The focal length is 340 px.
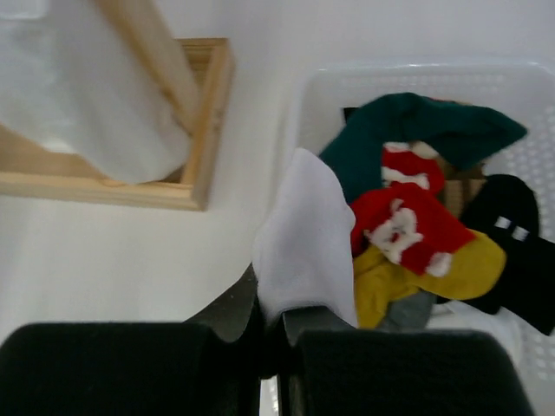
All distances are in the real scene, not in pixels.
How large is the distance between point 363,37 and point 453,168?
10.11 inches

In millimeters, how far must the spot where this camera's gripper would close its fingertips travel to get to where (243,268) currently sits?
263

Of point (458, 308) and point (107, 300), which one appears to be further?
point (107, 300)

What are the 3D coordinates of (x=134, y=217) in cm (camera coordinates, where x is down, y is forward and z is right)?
(0.8, 44.6, -18.8)

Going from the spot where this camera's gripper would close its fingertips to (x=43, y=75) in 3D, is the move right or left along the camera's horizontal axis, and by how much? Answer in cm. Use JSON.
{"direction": "left", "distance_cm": 13.7}

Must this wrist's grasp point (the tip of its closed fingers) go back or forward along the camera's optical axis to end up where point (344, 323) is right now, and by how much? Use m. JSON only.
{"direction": "back", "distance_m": 0.073}

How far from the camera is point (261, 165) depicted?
446 mm

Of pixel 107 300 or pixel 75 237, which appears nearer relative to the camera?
pixel 107 300

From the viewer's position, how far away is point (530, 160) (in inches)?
13.38

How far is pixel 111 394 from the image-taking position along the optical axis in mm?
30

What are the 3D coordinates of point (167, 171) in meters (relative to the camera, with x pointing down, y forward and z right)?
(-0.045, 0.388, -0.125)

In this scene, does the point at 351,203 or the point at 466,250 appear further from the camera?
the point at 351,203

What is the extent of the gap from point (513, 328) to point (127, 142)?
398 mm

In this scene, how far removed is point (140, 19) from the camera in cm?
29.2

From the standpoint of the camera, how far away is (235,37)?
1.729ft

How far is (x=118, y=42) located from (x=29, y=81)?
0.099 meters

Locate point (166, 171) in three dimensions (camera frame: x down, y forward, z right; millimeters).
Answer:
(-45, 386, -126)

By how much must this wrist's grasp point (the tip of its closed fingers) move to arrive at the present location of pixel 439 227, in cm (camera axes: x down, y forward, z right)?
(-0.6, 13.0, 13.7)

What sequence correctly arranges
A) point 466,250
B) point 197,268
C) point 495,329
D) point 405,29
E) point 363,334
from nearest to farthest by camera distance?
point 363,334 < point 466,250 < point 495,329 < point 197,268 < point 405,29

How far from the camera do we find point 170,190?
0.393 metres

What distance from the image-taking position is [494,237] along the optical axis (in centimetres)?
28.6

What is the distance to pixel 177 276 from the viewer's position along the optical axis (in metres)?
0.412

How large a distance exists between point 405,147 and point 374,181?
2.20 inches

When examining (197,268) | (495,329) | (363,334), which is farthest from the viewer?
(197,268)

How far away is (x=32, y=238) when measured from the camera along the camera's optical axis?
45.7 centimetres

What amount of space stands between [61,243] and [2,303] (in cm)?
10.1

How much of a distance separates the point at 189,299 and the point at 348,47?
1.348ft
